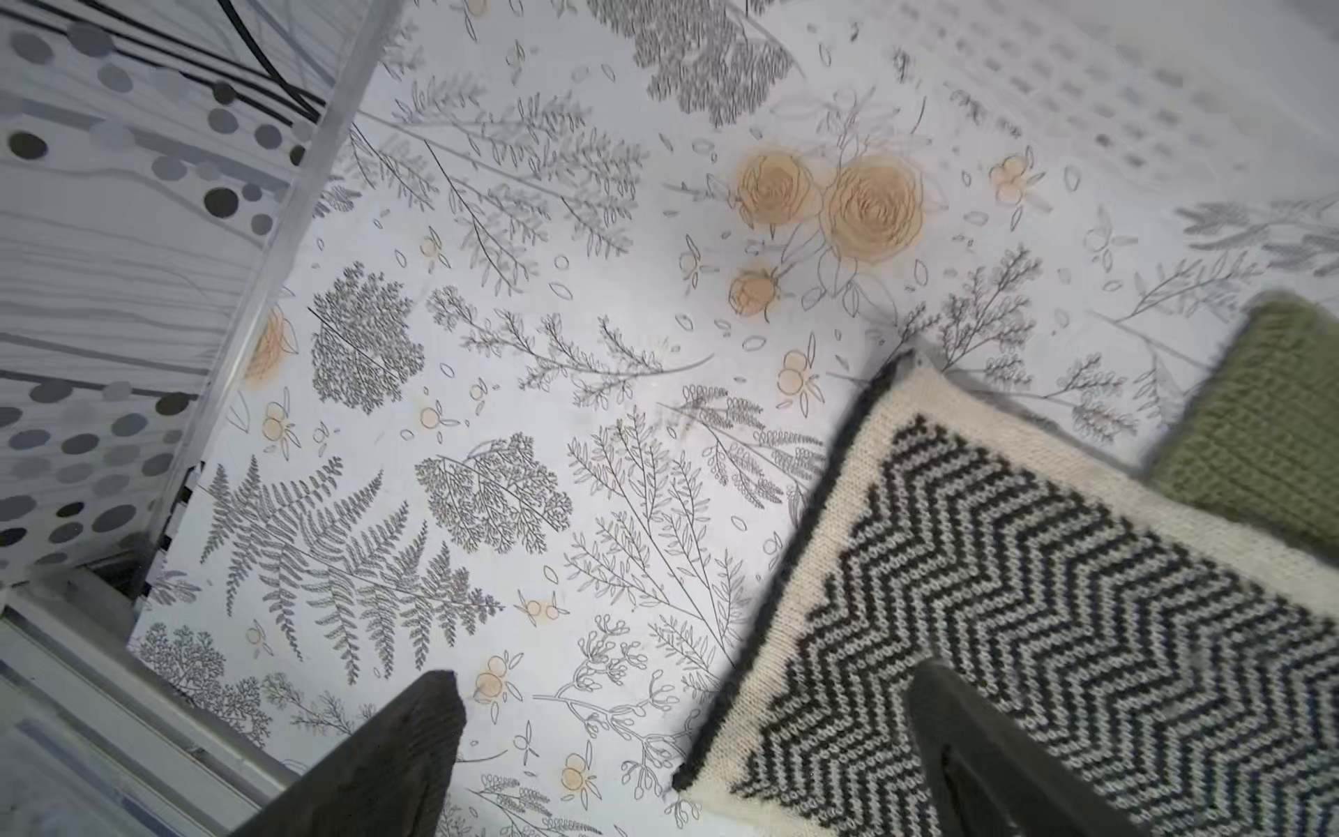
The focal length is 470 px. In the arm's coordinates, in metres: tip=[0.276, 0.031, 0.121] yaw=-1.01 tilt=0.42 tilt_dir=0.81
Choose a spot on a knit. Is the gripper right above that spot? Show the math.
Knit: pixel (1132, 620)
Where the gripper would land: (704, 526)
Error right in the picture ≈ 0.168 m
Error up in the picture ≈ -0.030 m
Picture right, in the arm's axes = (cos(yaw), sin(yaw)) = (cos(-1.01), sin(-1.01)) = (0.532, -0.847)
Picture up, in the arm's axes = (-sin(yaw), cos(yaw)) = (0.847, 0.532)
Move = error right × picture right + error up × picture up = 0.168 × (0.532, -0.847) + (-0.030) × (0.847, 0.532) = (0.064, -0.158) m
Goal = tip + move = (0.276, 0.031) + (0.064, -0.158) = (0.340, -0.127) m
Distance to move = √(0.064² + (-0.158)²) = 0.170 m
Lined up (within 0.02 m)? 0.170 ≥ 0.02, so no
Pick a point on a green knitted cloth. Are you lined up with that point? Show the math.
Green knitted cloth: pixel (1234, 480)
Where the gripper would land: (704, 526)
Error right in the picture ≈ 0.199 m
Error up in the picture ≈ 0.024 m
Picture right, in the arm's axes = (cos(yaw), sin(yaw)) = (cos(-1.01), sin(-1.01)) = (0.532, -0.847)
Picture up, in the arm's axes = (-sin(yaw), cos(yaw)) = (0.847, 0.532)
Move = error right × picture right + error up × picture up = 0.199 × (0.532, -0.847) + 0.024 × (0.847, 0.532) = (0.126, -0.156) m
Goal = tip + move = (0.276, 0.031) + (0.126, -0.156) = (0.402, -0.125) m
Distance to move = √(0.126² + (-0.156)²) = 0.201 m
Lined up (within 0.02 m)? 0.201 ≥ 0.02, so no
